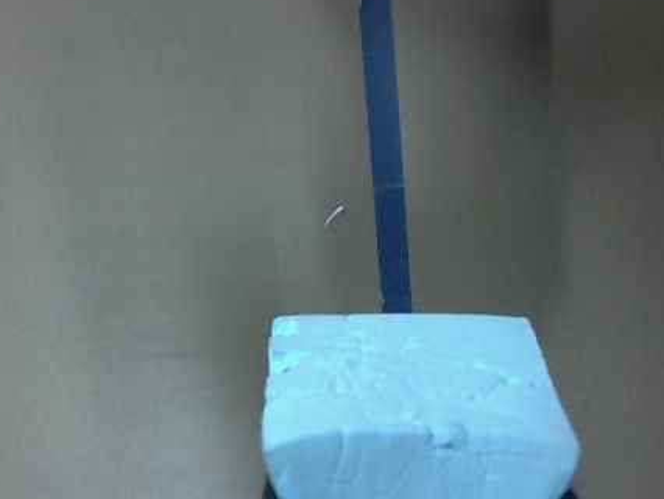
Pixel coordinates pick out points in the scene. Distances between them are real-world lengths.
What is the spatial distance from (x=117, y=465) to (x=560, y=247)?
0.541ft

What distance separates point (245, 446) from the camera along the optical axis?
0.812 feet

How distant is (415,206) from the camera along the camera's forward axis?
8.97 inches

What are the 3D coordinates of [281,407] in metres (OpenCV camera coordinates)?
(-0.009, 0.029, 0.134)

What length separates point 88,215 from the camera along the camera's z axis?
23.2cm

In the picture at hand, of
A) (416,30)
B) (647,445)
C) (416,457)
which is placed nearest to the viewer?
(416,457)

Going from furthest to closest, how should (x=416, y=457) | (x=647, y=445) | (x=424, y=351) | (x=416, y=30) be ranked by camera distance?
(x=647, y=445), (x=416, y=30), (x=424, y=351), (x=416, y=457)

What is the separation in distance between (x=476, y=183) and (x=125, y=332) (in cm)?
12.4

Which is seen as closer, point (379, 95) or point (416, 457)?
point (416, 457)

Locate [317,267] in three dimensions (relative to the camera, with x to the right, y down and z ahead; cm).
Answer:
(-0.5, 0.6, 23.3)

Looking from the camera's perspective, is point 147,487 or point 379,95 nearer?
point 379,95

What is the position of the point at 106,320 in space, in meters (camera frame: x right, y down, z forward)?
(-0.073, 0.023, 0.239)

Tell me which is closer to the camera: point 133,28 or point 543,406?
point 543,406

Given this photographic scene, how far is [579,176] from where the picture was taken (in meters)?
0.224

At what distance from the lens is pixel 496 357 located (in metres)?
0.148

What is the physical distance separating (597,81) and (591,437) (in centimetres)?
11.8

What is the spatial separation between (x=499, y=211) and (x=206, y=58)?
10.2 centimetres

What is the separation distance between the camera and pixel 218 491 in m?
0.252

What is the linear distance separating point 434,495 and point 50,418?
163 mm

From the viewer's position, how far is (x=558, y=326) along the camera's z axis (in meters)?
0.235

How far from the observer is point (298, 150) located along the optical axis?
225 millimetres

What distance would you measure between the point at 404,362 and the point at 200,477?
13.2 cm

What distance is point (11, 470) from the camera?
252mm
